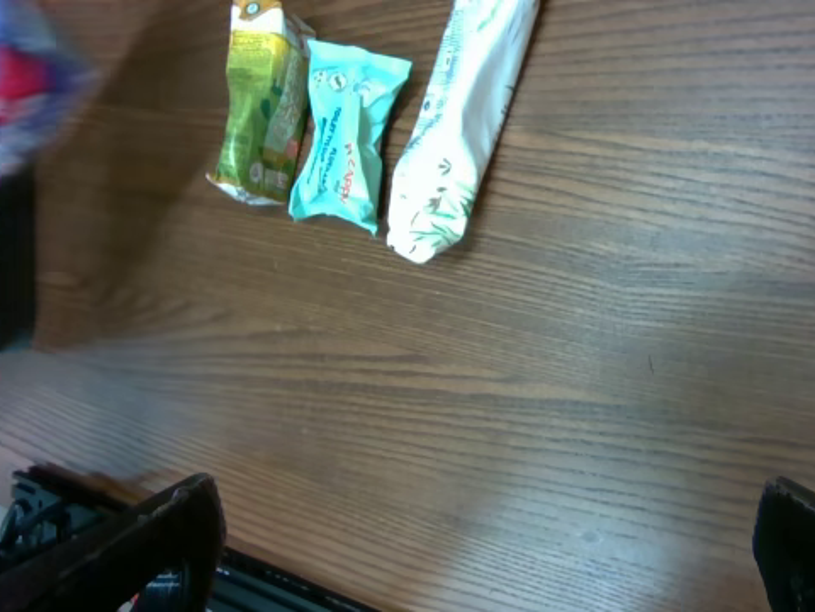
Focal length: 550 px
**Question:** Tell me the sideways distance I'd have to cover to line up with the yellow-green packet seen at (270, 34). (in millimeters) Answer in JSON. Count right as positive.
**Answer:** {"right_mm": -145}

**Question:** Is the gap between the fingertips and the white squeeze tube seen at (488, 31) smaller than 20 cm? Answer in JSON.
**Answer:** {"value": false}

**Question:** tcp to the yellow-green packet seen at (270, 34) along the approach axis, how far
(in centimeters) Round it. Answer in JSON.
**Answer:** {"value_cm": 33}

